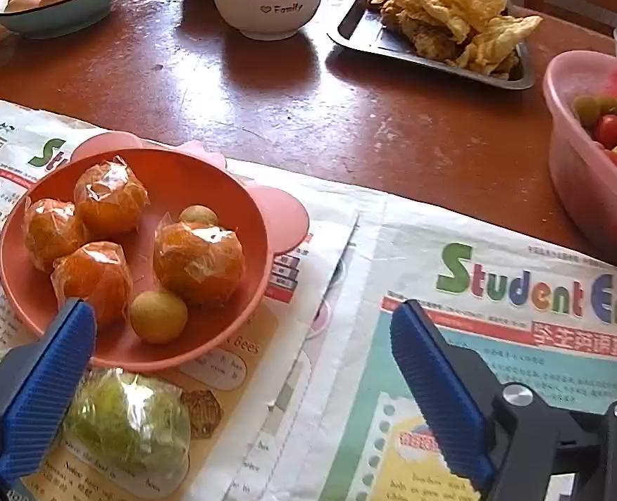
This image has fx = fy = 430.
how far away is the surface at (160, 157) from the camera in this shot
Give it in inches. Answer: The depth of the surface at (160, 157) is 9.7 in.
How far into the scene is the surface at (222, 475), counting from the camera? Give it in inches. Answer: The distance between the lens and the surface at (222, 475) is 6.6 in.
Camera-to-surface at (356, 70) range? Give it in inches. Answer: The surface at (356, 70) lies at roughly 14.2 in from the camera.
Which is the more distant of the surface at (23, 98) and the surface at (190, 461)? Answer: In terms of distance to the camera, between the surface at (23, 98) and the surface at (190, 461) the larger belongs to the surface at (23, 98).
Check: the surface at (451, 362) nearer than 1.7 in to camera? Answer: no
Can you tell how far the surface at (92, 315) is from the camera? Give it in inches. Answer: The estimated depth of the surface at (92, 315) from the camera is 4.4 in.
